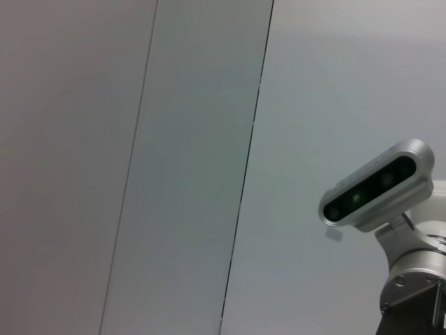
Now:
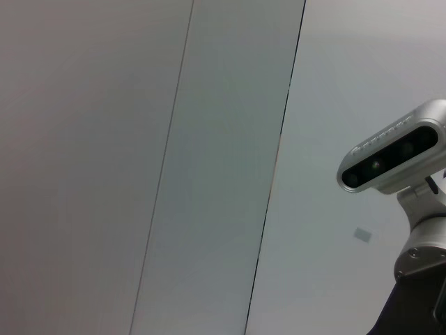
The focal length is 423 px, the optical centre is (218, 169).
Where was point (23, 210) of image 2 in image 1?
out of view
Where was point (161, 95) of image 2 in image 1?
[125, 98]
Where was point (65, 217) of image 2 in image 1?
[22, 231]
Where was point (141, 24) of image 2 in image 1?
[102, 24]
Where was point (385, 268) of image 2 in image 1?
[356, 268]
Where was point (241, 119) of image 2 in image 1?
[211, 121]
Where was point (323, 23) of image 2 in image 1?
[291, 23]
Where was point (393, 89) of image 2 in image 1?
[361, 89]
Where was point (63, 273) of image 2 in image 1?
[21, 291]
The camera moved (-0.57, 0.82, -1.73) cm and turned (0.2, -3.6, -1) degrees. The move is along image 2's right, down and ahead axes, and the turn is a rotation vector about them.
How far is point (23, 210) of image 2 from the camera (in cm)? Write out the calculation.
Same point in image 1: out of view, so can't triangulate
Depth: about 37.6 cm
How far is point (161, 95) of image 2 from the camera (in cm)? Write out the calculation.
Same point in image 1: (125, 98)
Lens distortion: small
Corrected for the turn = (125, 98) rotated by (-0.2, 3.6, 1) degrees = (154, 99)
Shift in x = 154 - 161 = -7 px, too small to triangulate
Depth: about 51.9 cm
